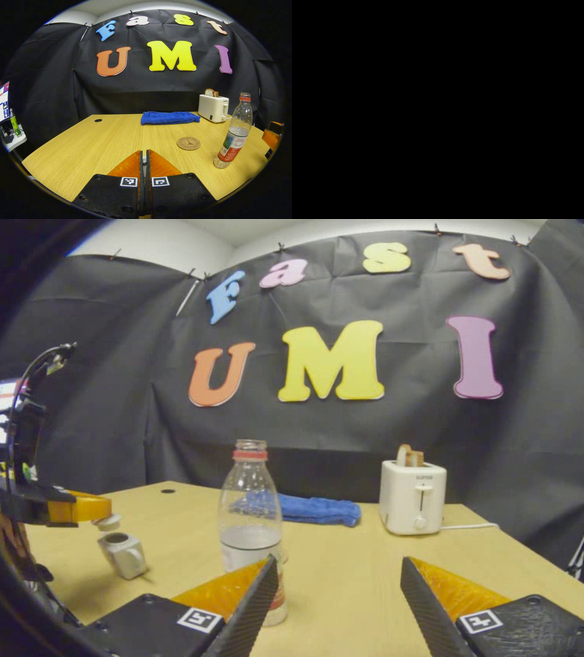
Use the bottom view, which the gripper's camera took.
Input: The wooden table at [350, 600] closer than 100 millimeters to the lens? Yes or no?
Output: no
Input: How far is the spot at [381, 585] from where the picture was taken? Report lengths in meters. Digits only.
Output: 0.263
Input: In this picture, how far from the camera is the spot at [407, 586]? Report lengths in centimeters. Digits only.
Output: 10.6
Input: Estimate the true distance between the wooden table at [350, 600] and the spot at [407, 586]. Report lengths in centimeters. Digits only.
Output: 18.1
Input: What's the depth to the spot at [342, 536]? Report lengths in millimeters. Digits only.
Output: 454
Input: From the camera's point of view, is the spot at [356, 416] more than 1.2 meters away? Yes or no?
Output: no
